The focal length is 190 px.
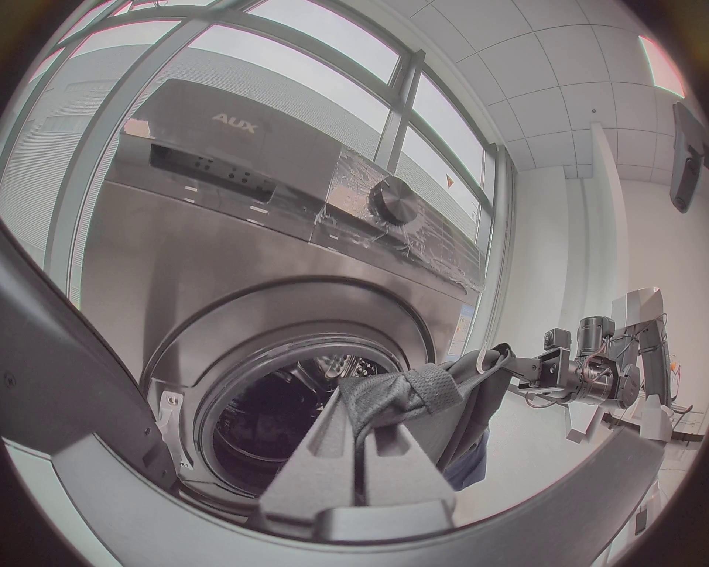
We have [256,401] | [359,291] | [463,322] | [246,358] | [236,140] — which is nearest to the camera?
[236,140]

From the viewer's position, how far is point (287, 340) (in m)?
0.188

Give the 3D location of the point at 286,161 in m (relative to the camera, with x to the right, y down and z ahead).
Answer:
(-0.060, -0.107, 0.147)

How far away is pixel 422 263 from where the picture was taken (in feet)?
0.824

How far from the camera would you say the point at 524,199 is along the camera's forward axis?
1871 mm

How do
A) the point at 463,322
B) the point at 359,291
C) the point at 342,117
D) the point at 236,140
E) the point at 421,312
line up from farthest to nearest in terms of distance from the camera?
the point at 342,117 > the point at 463,322 > the point at 421,312 > the point at 359,291 > the point at 236,140

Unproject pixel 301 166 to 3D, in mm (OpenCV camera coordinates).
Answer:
(-47, -105, 155)

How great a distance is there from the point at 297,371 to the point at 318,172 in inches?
19.49

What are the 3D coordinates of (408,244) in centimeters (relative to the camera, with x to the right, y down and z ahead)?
(6.7, -4.6, 22.7)

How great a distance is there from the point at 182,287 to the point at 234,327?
60 mm

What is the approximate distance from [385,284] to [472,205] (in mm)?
2141

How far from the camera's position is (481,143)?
1.784m

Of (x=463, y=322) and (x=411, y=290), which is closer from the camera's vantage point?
(x=411, y=290)

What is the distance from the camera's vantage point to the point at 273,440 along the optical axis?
352mm

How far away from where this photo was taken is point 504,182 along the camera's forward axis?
68.14 inches

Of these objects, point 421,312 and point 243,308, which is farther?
point 421,312

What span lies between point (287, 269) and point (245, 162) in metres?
0.100

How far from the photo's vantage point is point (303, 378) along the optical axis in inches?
19.98

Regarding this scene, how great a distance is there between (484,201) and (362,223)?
2356 millimetres

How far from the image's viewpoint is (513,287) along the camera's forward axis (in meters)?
1.857

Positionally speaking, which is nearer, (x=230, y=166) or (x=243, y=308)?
(x=230, y=166)

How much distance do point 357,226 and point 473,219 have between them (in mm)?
2183

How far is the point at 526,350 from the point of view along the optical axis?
5.254 ft
